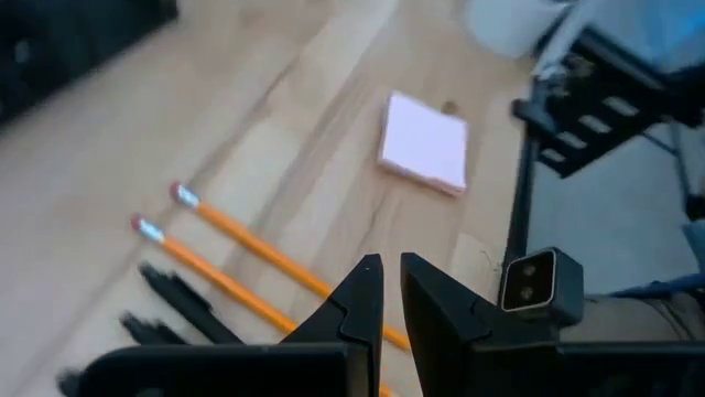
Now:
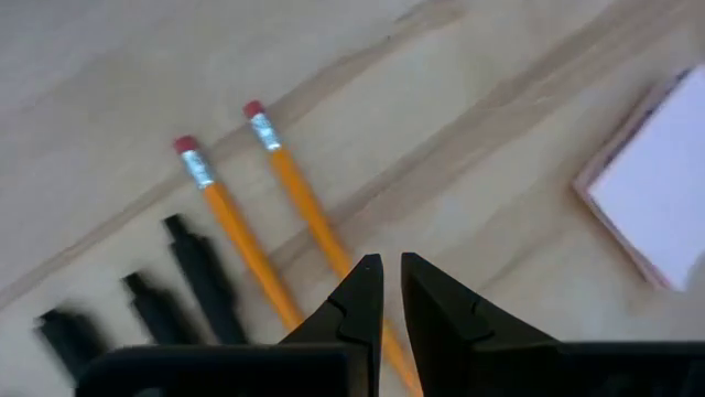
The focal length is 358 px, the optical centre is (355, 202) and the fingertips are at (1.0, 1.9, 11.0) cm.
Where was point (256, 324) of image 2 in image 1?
[234, 320]
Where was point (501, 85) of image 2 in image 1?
[310, 134]
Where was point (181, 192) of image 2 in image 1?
[146, 251]
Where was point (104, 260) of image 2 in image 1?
[106, 314]
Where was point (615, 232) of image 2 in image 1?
[415, 176]
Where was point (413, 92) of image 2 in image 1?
[264, 152]
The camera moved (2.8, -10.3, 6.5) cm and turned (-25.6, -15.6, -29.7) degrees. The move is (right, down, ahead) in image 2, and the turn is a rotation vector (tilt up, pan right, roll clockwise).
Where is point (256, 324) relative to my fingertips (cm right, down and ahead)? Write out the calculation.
Same point in image 1: (234, 320)
Lens distortion: small
With the camera's turn undone = (234, 320) rotated by (25.6, 15.6, 29.7) degrees = (335, 114)
Shift in y = 114 - 324 = -210 px
Pixels from centre = 114 - 202 = -88 px
Depth = (focal length × move down - pixels from centre × move ahead) / shift = (358 × (-10.3) - (-88) × 6.5) / (-210) = (-3687.4 - (-572)) / (-210) = -3115.4 / (-210) = 14.8 cm
Right of the camera = (x - centre x) × depth / focal length = (256 - 355) × 14.8 / 358 = -4.1 cm
Down from the camera = (y - centre y) × depth / focal length = (324 - 202) × 14.8 / 358 = 5.0 cm
From the fingertips = (right, down, depth) - fingertips = (-4.1, 5.0, 14.8) - (1.0, 1.9, 11.0) = (-5.1, 3.1, 3.8) cm
Between the fingers? no
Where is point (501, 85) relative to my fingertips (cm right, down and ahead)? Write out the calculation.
Same point in image 1: (310, 134)
Lens distortion: small
With the camera's turn undone = (310, 134) rotated by (25.6, 15.6, 29.7) degrees = (505, -47)
Shift in y = -47 - 85 = -132 px
Pixels from centre = -47 - 202 = -249 px
Depth = (focal length × move down - pixels from centre × move ahead) / shift = (358 × (-10.3) - (-249) × 6.5) / (-132) = (-3687.4 - (-1618.5)) / (-132) = -2068.9 / (-132) = 15.7 cm
Right of the camera = (x - centre x) × depth / focal length = (501 - 355) × 15.7 / 358 = 6.4 cm
Down from the camera = (y - centre y) × depth / focal length = (85 - 202) × 15.7 / 358 = -5.1 cm
From the fingertips = (right, down, depth) - fingertips = (6.4, -5.1, 15.7) - (1.0, 1.9, 11.0) = (5.4, -7.0, 4.7) cm
Between the fingers? no
